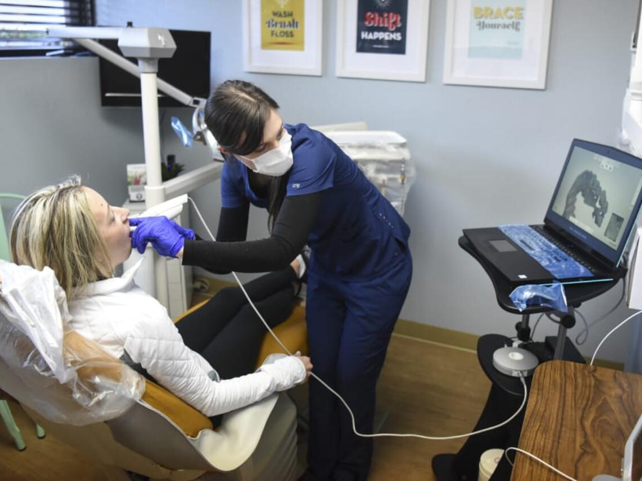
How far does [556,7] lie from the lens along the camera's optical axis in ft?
7.29

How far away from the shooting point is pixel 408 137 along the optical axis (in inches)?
101

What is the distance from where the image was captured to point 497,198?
251 cm

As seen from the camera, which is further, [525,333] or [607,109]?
[607,109]

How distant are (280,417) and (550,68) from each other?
1548mm

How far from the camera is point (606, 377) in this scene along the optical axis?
1243mm

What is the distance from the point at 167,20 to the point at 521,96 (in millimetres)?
1582

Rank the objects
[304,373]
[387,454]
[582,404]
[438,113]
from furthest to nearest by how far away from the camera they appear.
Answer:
[438,113], [387,454], [304,373], [582,404]

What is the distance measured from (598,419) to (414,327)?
1728 millimetres

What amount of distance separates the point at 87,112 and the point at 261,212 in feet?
2.82

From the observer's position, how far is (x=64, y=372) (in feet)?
3.48

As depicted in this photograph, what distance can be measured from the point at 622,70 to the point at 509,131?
16.8 inches

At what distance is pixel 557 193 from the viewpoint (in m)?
1.91

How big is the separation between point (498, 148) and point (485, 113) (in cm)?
14

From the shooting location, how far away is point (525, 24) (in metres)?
2.26

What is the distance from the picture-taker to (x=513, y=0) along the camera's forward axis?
226 centimetres

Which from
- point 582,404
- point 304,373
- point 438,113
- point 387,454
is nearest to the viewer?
point 582,404

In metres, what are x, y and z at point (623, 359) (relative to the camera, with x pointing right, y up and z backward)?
(1.18, -0.46, -2.48)

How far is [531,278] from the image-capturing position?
1524mm

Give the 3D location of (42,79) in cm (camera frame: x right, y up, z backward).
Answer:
(-107, 62, -247)

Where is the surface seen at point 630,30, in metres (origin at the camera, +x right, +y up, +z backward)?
(1.04, 0.71, -2.15)

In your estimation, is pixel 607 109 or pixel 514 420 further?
pixel 607 109

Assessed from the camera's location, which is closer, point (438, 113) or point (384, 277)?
point (384, 277)
